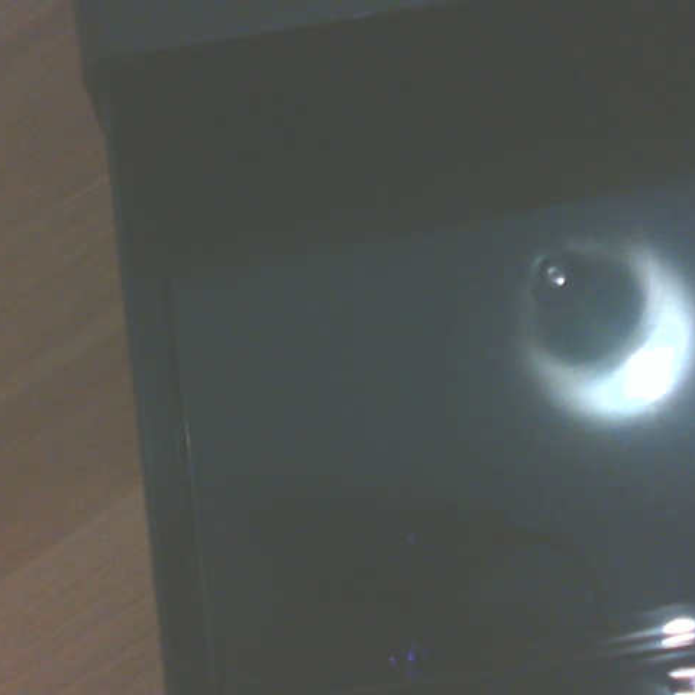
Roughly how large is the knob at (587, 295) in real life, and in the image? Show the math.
True size ≈ 3.6 cm
Endpoints: (580, 251), (598, 361)
Size in pixels = √((598 - 580)² + (361 - 251)²) = 111 px
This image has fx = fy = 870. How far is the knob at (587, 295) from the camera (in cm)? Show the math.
Distance from the camera = focal length · true size / size in pixels = 870 · 3.6 / 111 = 28.2 cm
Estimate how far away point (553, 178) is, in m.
0.285
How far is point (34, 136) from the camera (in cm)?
29.5
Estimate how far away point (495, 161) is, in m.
0.286
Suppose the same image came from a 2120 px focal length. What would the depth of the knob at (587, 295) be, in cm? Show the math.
Distance from the camera = focal length · true size / size in pixels = 2120 · 3.6 / 111 = 68.8 cm
